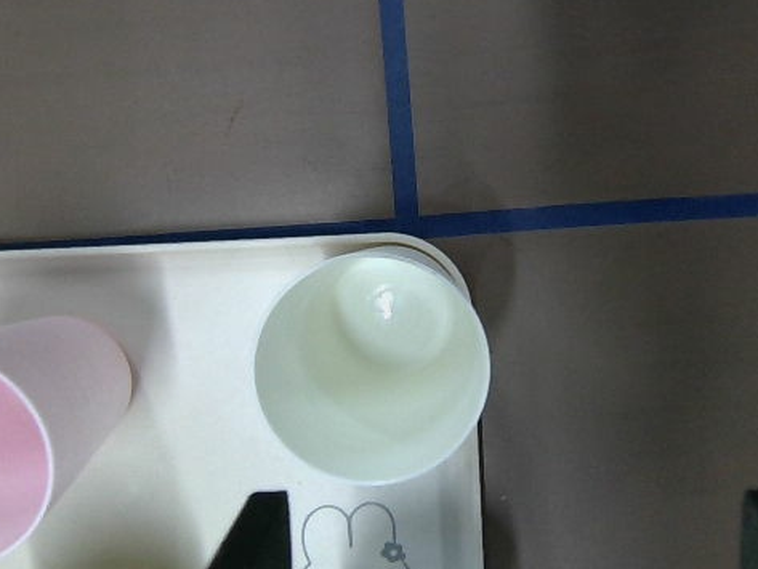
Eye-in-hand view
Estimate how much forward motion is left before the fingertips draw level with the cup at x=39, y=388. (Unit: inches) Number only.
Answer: 3.3
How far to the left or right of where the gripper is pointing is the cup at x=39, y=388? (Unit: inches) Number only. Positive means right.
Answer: -6.1
